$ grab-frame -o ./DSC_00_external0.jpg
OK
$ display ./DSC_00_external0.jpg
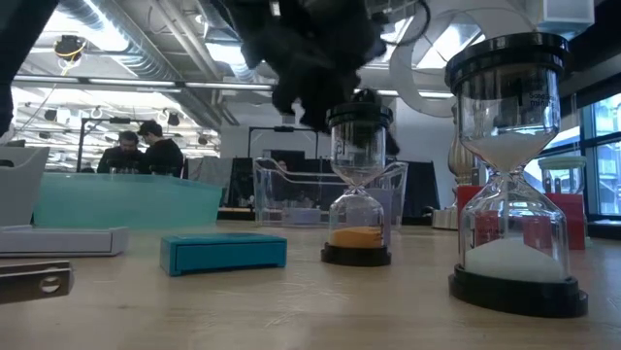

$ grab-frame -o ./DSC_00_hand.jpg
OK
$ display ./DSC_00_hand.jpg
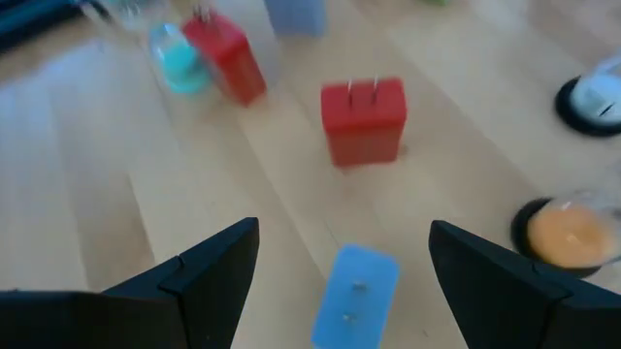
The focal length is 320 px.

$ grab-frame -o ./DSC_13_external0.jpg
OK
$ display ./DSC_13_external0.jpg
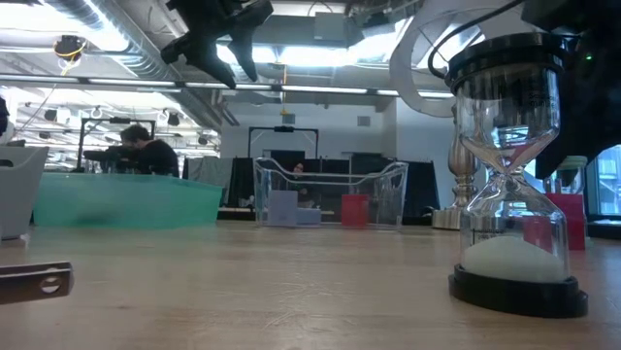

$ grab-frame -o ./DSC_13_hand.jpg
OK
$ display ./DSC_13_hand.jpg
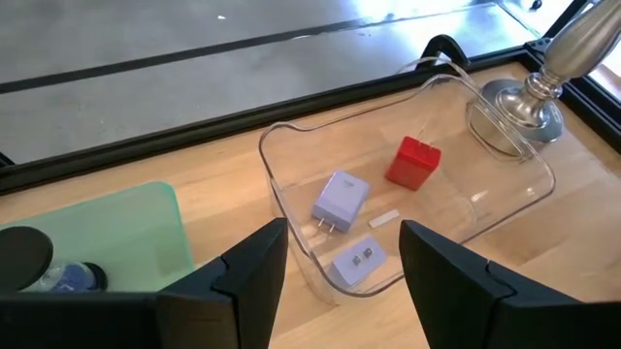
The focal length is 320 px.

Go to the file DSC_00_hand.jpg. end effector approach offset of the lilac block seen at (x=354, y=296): 12 mm
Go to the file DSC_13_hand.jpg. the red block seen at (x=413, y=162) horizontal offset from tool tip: right: 102 mm
